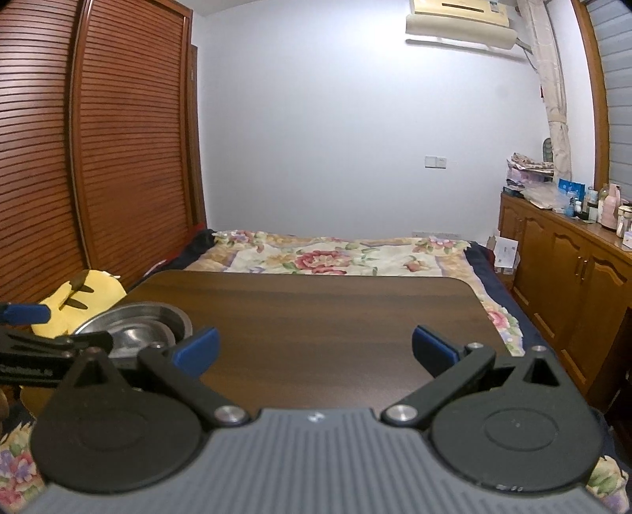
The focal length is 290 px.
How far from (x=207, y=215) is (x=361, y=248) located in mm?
1619

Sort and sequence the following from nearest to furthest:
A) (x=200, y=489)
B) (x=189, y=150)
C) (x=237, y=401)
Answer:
(x=200, y=489), (x=237, y=401), (x=189, y=150)

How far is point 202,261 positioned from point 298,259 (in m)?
0.454

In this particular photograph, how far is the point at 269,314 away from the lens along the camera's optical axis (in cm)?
45.1

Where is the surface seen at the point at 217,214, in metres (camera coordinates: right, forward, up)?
(-0.906, 2.487, 0.403)

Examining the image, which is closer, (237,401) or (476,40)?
(237,401)

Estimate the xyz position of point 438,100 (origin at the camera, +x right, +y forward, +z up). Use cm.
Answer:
(90.6, 184.7, 120.3)

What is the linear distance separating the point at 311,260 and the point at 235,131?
4.913 feet

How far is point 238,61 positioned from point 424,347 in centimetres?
261.2

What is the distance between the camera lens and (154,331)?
0.300 m

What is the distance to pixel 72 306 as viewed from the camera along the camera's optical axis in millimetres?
629

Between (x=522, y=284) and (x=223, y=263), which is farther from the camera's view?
(x=522, y=284)

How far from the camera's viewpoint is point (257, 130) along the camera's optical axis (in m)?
2.165

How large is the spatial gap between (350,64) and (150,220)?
1796 millimetres

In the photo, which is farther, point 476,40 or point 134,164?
point 476,40

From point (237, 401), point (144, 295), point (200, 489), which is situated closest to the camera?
point (200, 489)

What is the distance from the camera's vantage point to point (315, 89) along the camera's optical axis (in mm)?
1978

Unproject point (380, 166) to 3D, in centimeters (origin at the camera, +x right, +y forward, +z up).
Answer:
(47.4, 211.7, 70.6)

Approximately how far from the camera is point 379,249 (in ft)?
4.869

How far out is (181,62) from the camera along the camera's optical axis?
1147mm

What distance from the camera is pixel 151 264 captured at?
1.173 meters

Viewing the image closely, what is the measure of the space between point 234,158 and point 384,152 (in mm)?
1222

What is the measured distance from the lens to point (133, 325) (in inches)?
12.14
